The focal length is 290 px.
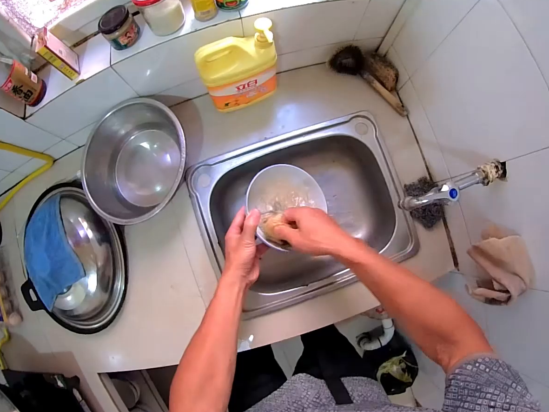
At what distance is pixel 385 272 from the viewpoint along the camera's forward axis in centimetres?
37.6

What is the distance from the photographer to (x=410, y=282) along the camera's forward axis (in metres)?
0.352

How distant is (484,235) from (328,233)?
320mm

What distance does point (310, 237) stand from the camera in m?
0.447

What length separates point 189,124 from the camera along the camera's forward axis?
0.654m

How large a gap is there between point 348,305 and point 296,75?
1.889 ft

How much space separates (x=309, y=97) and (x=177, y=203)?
0.394 metres

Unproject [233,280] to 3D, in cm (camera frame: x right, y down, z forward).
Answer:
(-7.4, 13.0, 48.5)

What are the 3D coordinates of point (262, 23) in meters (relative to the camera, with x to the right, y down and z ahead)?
(-0.027, -0.292, 0.392)

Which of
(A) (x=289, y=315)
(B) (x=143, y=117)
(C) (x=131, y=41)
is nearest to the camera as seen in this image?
(C) (x=131, y=41)

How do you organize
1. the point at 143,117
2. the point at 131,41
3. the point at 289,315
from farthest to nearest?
1. the point at 289,315
2. the point at 143,117
3. the point at 131,41

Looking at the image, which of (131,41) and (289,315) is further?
(289,315)

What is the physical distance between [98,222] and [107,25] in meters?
0.459

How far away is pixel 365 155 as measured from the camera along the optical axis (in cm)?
70.8

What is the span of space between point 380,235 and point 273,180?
0.328m

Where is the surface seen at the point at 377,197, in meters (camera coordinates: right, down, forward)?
(0.260, -0.020, 0.695)

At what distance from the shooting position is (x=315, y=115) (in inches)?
25.16

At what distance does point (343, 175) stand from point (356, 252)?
38.0cm

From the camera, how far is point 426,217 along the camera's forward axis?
0.612 m

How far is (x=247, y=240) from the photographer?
0.493m

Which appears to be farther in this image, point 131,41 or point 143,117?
point 143,117

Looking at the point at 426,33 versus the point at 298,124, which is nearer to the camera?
the point at 426,33

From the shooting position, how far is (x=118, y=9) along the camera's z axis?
338 mm
